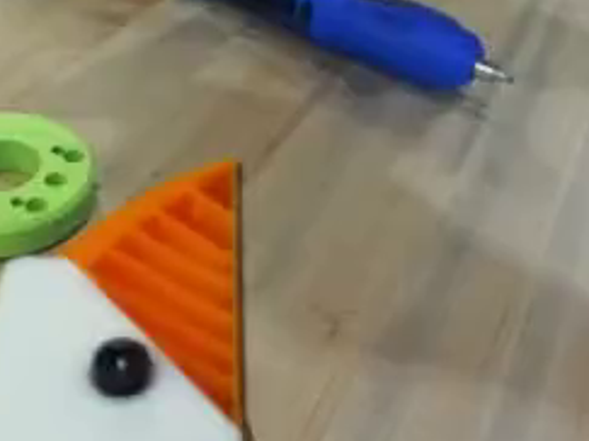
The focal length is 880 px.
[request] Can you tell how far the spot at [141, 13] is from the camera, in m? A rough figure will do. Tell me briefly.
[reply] The distance between the lens and the spot at [141, 13] is 0.57 m.
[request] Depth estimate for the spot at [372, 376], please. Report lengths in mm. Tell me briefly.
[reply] From the viewpoint of this photo, the spot at [372, 376] is 367 mm away.
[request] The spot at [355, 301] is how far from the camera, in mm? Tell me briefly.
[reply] The z-distance from the camera to the spot at [355, 301] is 398 mm.
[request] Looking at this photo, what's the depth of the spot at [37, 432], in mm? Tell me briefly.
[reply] The distance from the camera to the spot at [37, 432] is 140 mm.
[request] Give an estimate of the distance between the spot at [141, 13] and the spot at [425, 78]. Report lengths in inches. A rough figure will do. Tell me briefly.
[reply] The spot at [425, 78] lies at a distance from the spot at [141, 13] of about 8 in.
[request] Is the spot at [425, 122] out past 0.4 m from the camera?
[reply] yes
